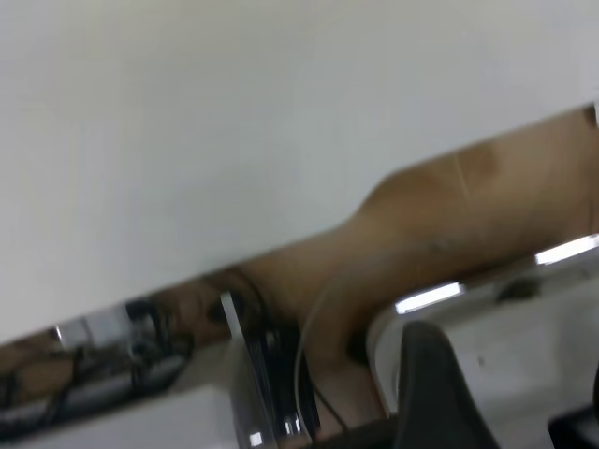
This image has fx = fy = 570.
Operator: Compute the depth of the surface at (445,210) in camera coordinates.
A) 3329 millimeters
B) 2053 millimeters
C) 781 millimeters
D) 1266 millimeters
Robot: D
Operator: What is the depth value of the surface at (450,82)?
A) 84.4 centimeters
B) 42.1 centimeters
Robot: B
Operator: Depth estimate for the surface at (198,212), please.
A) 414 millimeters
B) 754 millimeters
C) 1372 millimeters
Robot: A
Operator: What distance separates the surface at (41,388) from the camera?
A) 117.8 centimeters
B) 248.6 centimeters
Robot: A
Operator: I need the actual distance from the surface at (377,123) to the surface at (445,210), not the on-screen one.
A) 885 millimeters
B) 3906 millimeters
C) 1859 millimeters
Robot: A
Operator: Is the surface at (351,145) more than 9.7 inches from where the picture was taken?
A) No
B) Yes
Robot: B
